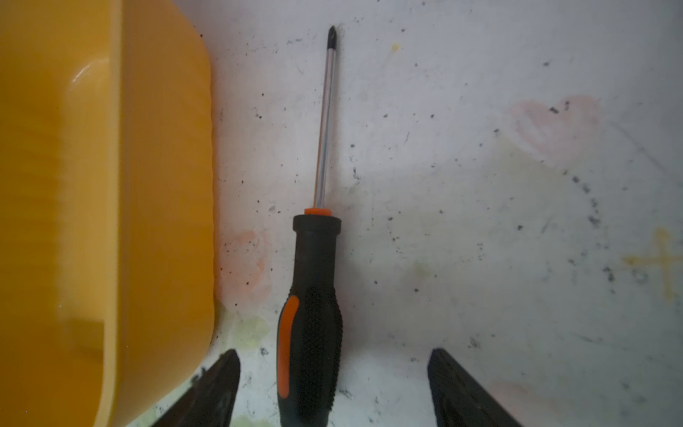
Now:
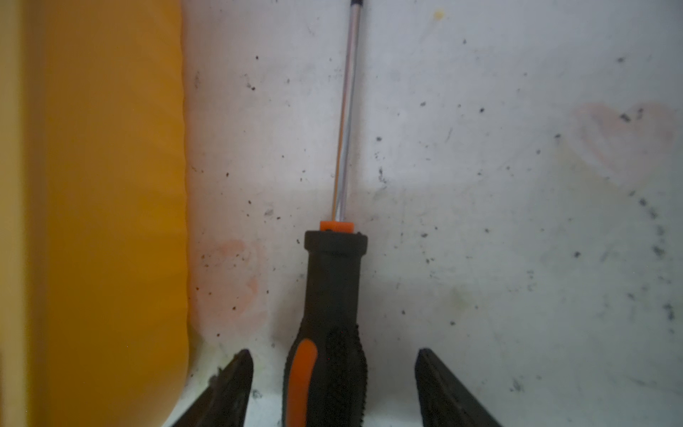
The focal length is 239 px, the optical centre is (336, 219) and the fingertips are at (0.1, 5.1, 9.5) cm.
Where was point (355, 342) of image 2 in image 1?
[331, 299]
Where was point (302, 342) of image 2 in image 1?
[289, 300]
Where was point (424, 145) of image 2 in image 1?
[388, 147]
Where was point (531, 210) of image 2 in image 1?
[478, 193]
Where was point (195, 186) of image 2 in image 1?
[219, 192]
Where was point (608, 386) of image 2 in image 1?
[556, 342]
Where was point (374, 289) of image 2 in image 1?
[352, 264]
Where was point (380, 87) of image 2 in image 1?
[352, 106]
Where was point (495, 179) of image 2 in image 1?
[446, 170]
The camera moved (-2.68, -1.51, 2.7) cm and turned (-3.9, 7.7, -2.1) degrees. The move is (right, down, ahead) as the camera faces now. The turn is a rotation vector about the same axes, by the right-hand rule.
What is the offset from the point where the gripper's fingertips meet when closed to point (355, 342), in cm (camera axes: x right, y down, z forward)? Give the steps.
Match in image 1: (331, 299)
Lens distortion: small
Without the rotation = (331, 299) rotated by (3.9, -7.7, 2.1) degrees = (296, 281)
Shift in y = 281 - 342 = -61 px
Pixels from centre = 281 - 219 = 62 px
Depth = (focal length * move down - pixels from centre * move ahead) / shift = (239 * (-1.51) - 62 * 2.7) / (-61) = (-360.89 - 167.4) / (-61) = -528.29 / (-61) = 8.7 cm
Right of the camera: about 0.7 cm
Down from the camera: about 4.2 cm
Offset = (right, down, depth) - fingertips = (0.7, 4.2, 8.7) - (0.1, 5.1, 9.5) = (0.6, -0.9, -0.8) cm
If I closed now, would that point be between the fingertips? maybe
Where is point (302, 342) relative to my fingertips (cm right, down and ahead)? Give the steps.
Match in image 1: (289, 300)
Lens distortion: small
Without the rotation = (289, 300) rotated by (3.9, -7.7, 2.1) degrees = (253, 282)
Shift in y = 282 - 342 = -60 px
Pixels from centre = 282 - 219 = 63 px
Depth = (focal length * move down - pixels from centre * move ahead) / shift = (239 * (-1.51) - 63 * 2.7) / (-60) = (-360.89 - 170.1) / (-60) = -530.99 / (-60) = 8.8 cm
Right of the camera: about -1.3 cm
Down from the camera: about 4.3 cm
Offset = (right, down, depth) - fingertips = (-1.3, 4.3, 8.8) - (0.1, 5.1, 9.5) = (-1.4, -0.8, -0.7) cm
If I closed now, would that point be between the fingertips? maybe
